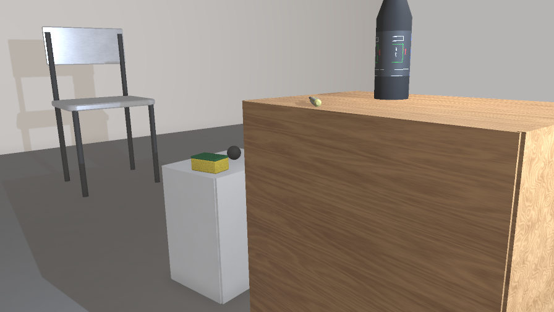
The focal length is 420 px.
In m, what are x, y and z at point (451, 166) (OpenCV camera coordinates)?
(0.188, 0.012, 0.454)

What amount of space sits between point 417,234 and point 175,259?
0.913m

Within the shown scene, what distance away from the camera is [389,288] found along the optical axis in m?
0.550

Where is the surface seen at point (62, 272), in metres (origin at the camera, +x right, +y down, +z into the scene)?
(-0.690, 0.372, 1.349)

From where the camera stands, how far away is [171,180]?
119.5 centimetres

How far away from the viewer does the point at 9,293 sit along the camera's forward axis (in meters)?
1.227

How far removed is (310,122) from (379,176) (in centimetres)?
14.3

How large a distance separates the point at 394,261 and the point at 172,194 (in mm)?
804

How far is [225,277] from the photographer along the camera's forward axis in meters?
1.145

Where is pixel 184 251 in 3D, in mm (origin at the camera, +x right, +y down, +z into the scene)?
(-268, 275, 1218)

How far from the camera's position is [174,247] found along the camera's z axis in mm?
1250

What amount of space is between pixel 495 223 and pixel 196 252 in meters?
0.903

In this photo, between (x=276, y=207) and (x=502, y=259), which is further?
(x=276, y=207)

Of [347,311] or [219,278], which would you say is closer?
[347,311]

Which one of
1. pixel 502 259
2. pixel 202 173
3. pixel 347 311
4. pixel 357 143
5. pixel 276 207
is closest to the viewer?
pixel 502 259

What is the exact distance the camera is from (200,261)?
1.178 meters

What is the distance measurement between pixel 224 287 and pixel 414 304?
72.1 centimetres

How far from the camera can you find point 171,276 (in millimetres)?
1288

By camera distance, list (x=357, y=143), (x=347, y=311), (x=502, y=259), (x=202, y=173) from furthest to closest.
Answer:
(x=202, y=173)
(x=347, y=311)
(x=357, y=143)
(x=502, y=259)

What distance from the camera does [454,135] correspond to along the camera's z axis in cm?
44.5

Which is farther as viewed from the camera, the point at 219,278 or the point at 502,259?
the point at 219,278

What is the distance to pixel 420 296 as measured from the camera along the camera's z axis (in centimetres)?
51.2

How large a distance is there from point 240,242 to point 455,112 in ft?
2.531
